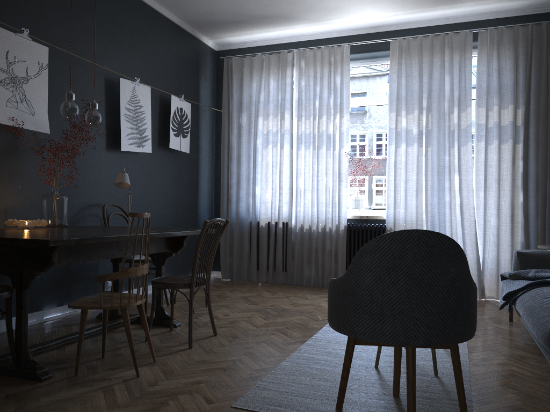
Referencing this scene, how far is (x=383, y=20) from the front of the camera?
5.25m

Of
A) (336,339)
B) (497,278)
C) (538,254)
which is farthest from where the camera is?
(497,278)

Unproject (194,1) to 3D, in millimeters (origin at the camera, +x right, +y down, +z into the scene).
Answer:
(-824, -2166, 4854)

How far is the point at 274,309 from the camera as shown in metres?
4.20

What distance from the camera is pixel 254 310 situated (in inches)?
163

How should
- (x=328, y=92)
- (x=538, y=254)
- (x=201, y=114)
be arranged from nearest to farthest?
(x=538, y=254) < (x=328, y=92) < (x=201, y=114)

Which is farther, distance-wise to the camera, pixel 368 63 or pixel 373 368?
pixel 368 63

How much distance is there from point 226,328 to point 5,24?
2.58 metres

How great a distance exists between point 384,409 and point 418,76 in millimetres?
3979

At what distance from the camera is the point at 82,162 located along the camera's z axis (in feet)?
13.2

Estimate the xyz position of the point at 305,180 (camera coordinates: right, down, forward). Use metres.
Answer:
(0.36, -0.39, 5.54)

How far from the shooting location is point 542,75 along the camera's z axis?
4.69 m

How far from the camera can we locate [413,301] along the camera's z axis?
6.00ft

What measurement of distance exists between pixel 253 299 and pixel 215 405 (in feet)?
8.38

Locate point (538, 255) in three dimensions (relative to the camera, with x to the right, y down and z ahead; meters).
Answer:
(2.04, 0.33, 3.69)

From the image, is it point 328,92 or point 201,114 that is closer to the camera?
point 328,92

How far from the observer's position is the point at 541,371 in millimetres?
2655

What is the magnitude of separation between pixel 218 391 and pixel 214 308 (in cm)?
196

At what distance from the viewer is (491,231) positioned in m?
4.87

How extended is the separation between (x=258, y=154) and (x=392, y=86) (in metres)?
1.74

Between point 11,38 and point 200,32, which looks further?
point 200,32

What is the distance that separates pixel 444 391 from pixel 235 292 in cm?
303

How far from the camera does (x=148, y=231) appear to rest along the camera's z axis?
8.60 feet
